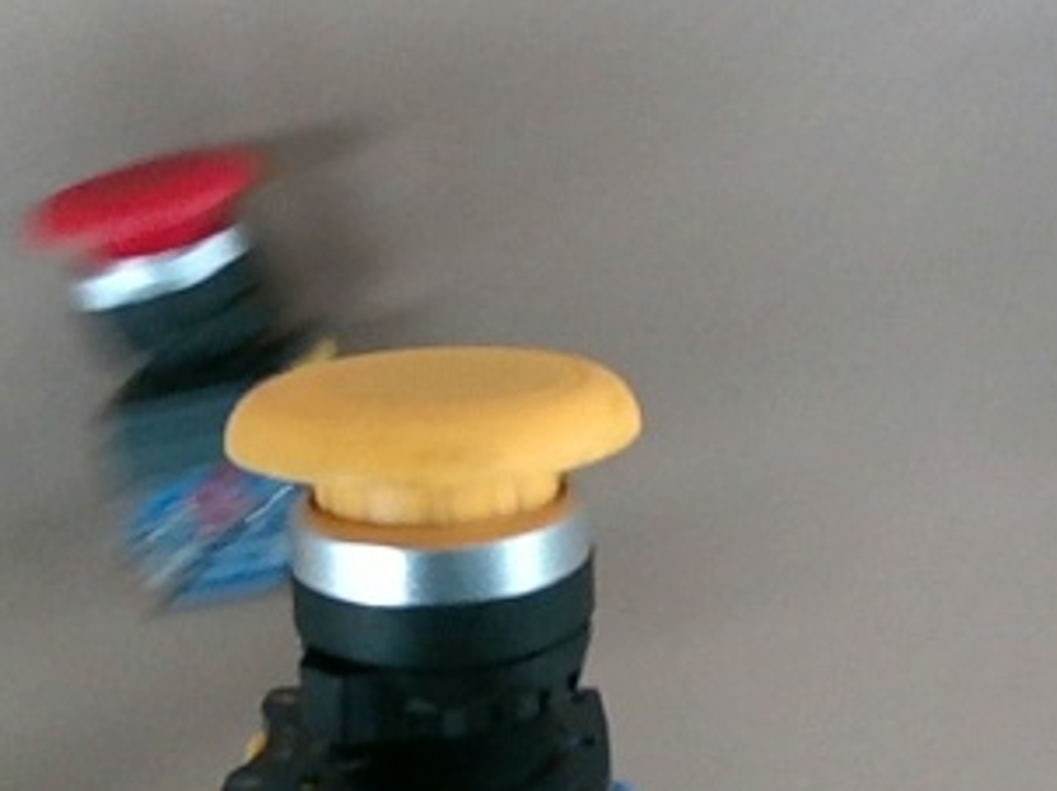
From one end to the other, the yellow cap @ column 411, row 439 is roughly 39 millimetres.
